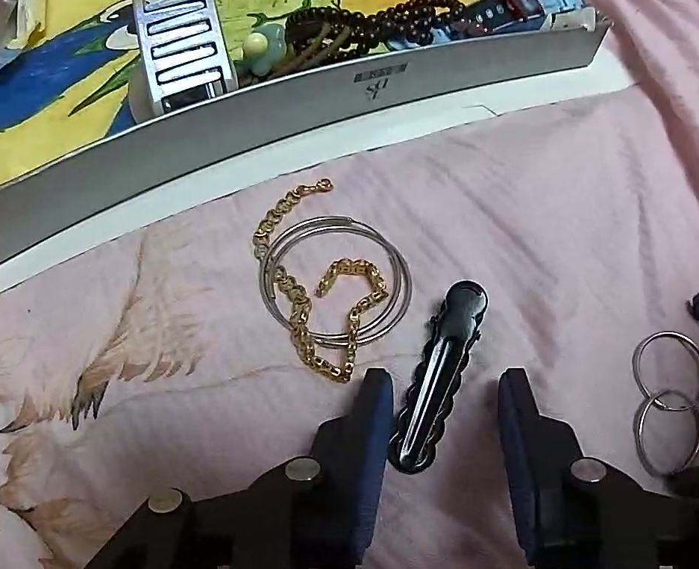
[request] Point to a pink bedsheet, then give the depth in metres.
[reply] 586,210, 0.16 metres
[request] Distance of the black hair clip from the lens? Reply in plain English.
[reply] The black hair clip is at a depth of 0.12 metres.
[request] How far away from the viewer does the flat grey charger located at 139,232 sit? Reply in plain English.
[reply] I can't spot any flat grey charger.
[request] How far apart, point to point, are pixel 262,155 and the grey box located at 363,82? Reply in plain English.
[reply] The estimated distance from the grey box located at 363,82 to pixel 262,155 is 0.05 metres.
